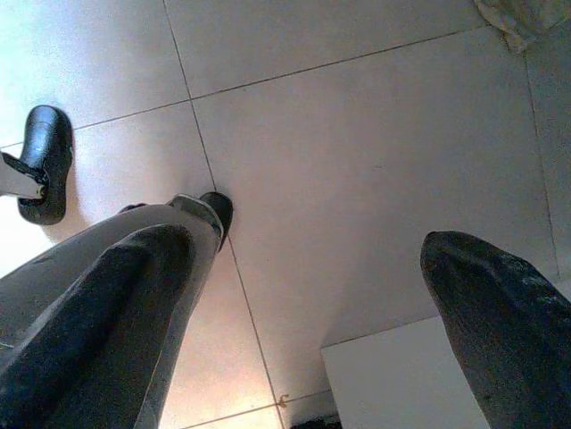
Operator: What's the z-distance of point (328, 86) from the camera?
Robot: 24.3 in.
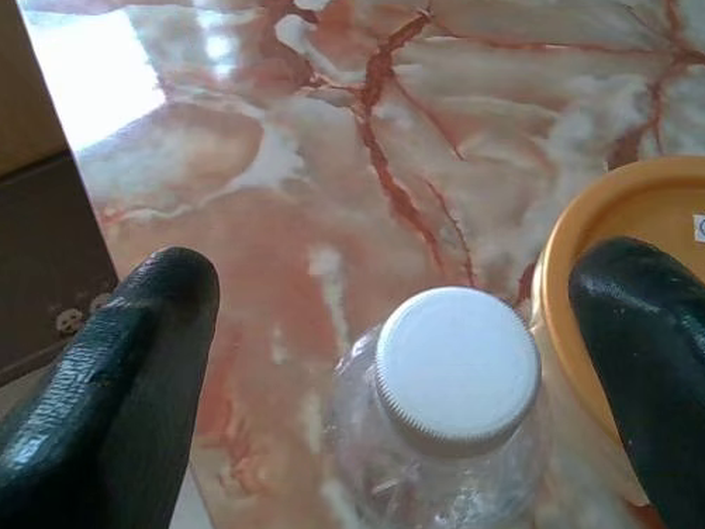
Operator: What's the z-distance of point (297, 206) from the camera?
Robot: 10.7 in.
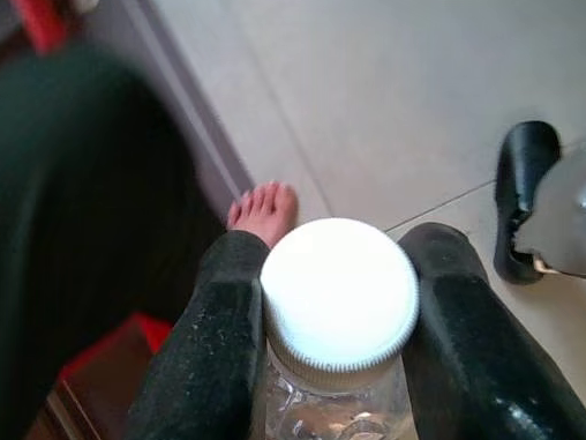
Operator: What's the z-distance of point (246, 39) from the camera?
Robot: 26.3 in.
